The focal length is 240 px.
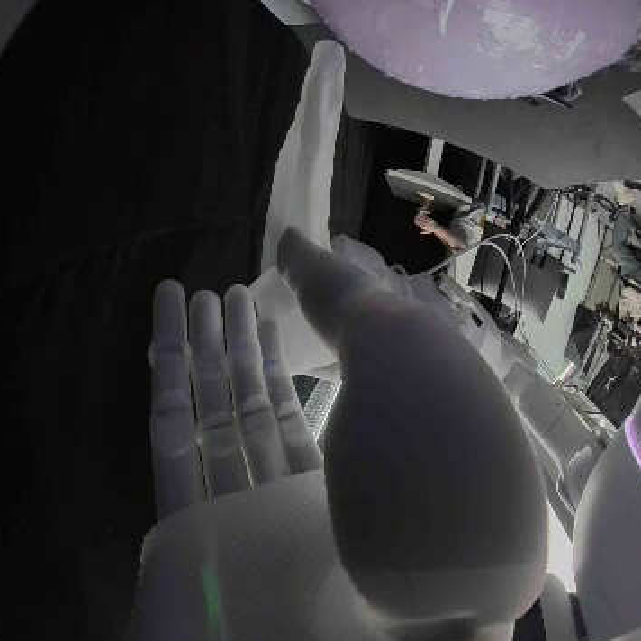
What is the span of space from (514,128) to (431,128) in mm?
212

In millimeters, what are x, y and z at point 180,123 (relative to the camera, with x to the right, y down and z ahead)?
(-324, -372, 454)

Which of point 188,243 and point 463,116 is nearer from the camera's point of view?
point 463,116

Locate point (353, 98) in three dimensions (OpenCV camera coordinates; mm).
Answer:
(70, -429, 496)

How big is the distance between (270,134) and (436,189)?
1.011 metres

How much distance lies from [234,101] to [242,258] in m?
0.400

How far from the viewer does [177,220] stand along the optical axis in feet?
1.739

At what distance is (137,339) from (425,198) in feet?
5.640

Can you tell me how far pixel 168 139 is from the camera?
440 mm

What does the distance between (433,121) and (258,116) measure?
20.44 inches

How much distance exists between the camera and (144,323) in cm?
49.5

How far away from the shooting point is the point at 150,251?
47.7 cm

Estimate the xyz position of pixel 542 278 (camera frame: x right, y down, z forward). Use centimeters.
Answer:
(139.0, -26.7, 113.6)

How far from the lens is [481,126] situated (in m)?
0.393

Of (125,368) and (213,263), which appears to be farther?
(213,263)

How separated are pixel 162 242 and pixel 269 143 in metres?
0.472

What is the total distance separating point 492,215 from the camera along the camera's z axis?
1.131 metres

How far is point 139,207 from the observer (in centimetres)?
42.7

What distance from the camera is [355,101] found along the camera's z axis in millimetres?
508

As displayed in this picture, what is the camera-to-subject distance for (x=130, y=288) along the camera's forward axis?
1.459 ft
